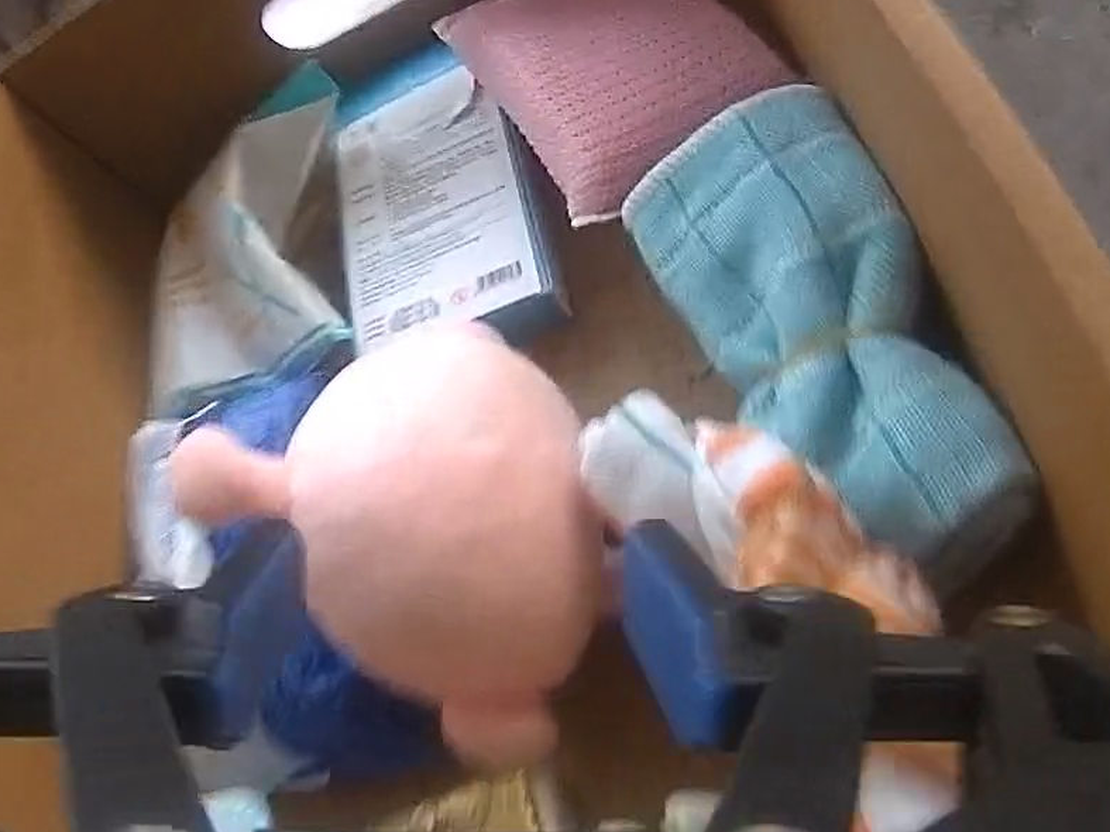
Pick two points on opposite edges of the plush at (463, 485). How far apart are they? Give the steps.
Physical size: about 8.4 cm
Edge pixels: (329, 638), (553, 384)
Size in pixels = sqrt((553 - 329)^2 + (638 - 384)^2) = 339 px
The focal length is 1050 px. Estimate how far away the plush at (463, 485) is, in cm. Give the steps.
Depth = focal length * physical size / size in pixels = 1050 * 8.4 / 339 = 26.0 cm
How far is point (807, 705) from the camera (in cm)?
7.5
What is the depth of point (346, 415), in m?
0.253
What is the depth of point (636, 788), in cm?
24.5
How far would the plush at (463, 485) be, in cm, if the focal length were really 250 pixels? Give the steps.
Depth = focal length * physical size / size in pixels = 250 * 8.4 / 339 = 6.2 cm
